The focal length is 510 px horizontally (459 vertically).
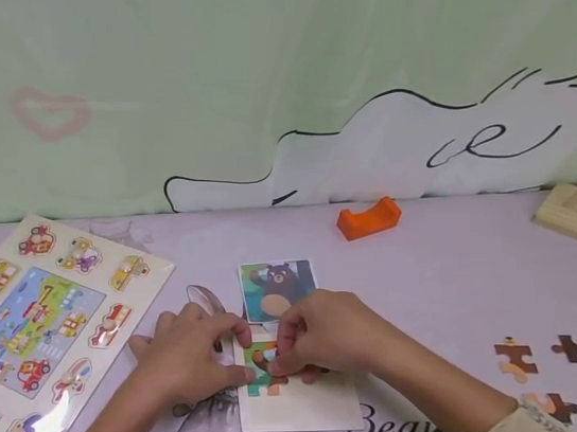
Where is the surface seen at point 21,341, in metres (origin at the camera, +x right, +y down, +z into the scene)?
(-0.286, 0.151, 0.495)

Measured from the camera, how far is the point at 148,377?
1.264 feet

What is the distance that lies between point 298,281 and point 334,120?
0.19 metres

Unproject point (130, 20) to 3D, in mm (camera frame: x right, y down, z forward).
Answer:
(-121, -169, 396)

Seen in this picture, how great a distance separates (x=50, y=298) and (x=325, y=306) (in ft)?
1.01

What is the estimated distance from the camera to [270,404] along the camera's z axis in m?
0.48

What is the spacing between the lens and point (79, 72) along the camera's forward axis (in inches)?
17.20

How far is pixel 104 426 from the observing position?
1.184ft

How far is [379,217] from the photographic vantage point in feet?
2.05

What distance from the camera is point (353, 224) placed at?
61.9cm

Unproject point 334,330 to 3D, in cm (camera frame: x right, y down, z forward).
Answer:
(3.8, 10.7, 44.0)

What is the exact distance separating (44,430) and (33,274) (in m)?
0.21

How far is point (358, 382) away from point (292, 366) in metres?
0.06

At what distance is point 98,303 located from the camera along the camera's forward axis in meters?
0.53

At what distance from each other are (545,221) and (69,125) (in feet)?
1.72

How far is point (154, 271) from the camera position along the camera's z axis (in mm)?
568

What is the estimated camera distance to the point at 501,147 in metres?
0.60
